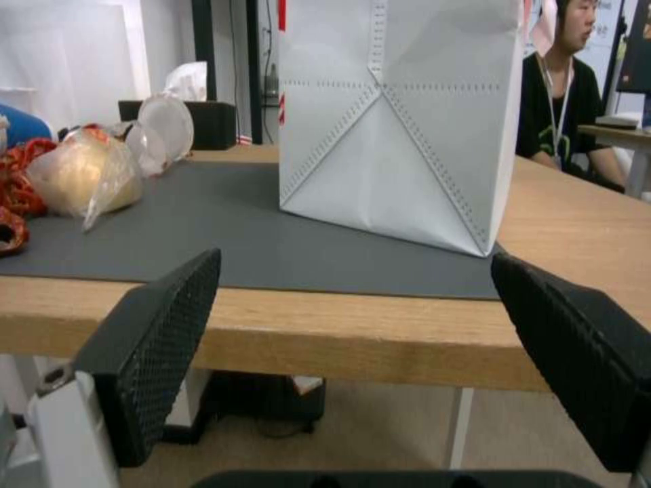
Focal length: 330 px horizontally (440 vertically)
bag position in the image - x=399, y=123
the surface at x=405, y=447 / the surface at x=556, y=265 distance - 100 cm
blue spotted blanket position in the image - No blue spotted blanket visible
